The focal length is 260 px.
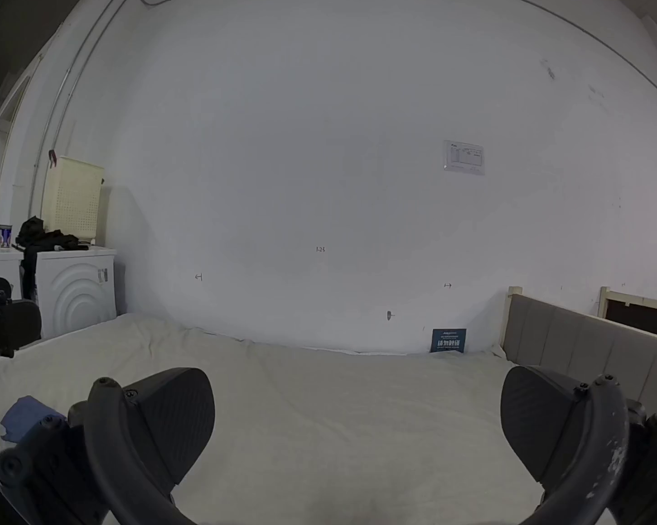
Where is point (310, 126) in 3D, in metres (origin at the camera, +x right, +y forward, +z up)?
(-0.103, 1.155, 0.671)

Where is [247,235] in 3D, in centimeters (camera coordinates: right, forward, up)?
(-39.8, 122.3, 12.9)

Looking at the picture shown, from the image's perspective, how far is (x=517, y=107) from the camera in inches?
39.82

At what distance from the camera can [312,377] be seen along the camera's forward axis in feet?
2.890

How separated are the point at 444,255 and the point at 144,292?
5.570 ft

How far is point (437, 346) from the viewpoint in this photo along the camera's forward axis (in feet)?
3.761

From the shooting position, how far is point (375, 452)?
0.498m

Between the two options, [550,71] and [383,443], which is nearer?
[383,443]

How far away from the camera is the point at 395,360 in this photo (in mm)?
1047

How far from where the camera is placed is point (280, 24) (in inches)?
43.97

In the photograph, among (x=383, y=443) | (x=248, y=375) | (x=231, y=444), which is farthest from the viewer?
(x=248, y=375)

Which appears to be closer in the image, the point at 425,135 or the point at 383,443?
the point at 383,443

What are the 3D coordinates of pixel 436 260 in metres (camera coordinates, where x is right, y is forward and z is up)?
(0.504, 1.132, 0.007)

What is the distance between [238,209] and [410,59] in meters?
1.237

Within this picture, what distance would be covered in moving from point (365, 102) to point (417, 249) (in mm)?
784

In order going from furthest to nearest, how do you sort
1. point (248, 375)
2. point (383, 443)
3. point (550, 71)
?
point (550, 71) > point (248, 375) > point (383, 443)

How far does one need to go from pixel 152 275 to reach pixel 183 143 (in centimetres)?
78.0

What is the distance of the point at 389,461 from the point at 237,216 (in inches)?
46.16

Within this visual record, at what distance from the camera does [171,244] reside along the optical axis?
4.206ft

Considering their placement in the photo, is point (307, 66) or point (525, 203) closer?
point (525, 203)

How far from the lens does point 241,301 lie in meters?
1.240

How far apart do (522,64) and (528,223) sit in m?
1.084

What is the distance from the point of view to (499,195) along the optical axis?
3.520 ft
